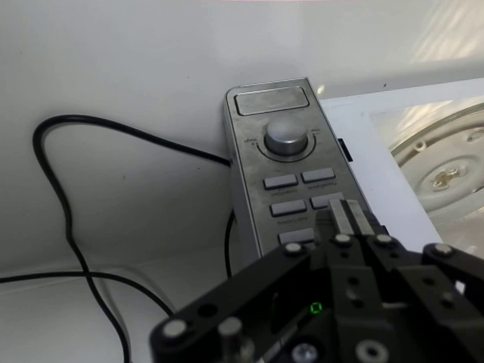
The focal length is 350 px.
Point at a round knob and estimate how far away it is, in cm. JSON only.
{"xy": [286, 136], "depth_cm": 25.0}
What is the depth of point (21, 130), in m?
0.30
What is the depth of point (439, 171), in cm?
42.7
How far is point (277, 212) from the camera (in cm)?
22.1
